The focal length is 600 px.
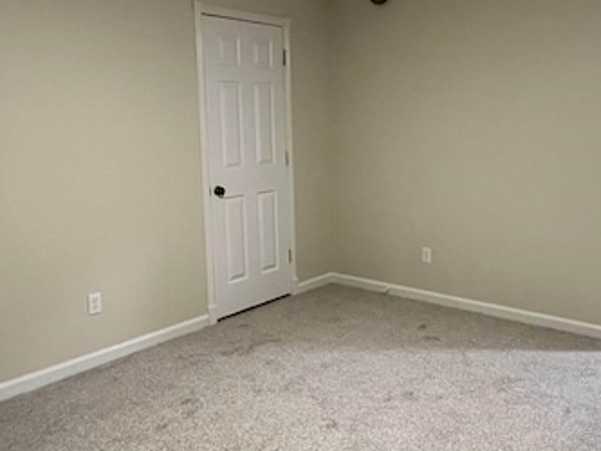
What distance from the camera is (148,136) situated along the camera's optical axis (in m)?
3.58

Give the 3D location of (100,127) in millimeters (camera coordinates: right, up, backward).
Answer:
(-1065, 538, -3356)

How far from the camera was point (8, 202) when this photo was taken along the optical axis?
120 inches

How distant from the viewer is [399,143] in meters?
4.27

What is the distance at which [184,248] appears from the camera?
387cm

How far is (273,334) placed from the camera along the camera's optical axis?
151 inches

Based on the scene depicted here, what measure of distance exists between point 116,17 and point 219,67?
2.38 feet

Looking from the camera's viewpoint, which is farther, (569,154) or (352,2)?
(352,2)

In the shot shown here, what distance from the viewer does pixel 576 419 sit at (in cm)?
260

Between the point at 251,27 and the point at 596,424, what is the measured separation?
3.10 metres

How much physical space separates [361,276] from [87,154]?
229cm

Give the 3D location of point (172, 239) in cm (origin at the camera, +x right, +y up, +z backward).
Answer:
(-76, -7, -379)

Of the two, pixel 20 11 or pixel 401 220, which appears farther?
pixel 401 220

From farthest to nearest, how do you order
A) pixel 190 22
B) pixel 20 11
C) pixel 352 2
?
pixel 352 2 → pixel 190 22 → pixel 20 11

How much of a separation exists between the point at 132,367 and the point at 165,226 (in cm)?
82

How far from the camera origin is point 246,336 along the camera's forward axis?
3.83 meters

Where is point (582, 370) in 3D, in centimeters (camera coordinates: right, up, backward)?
(149, -77, -308)

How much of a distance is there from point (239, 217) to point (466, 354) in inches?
69.6

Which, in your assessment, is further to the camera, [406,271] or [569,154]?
[406,271]

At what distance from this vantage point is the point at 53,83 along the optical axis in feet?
10.3

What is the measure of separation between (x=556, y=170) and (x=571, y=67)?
624 millimetres

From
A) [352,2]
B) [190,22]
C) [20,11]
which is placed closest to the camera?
[20,11]

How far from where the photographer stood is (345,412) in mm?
2810
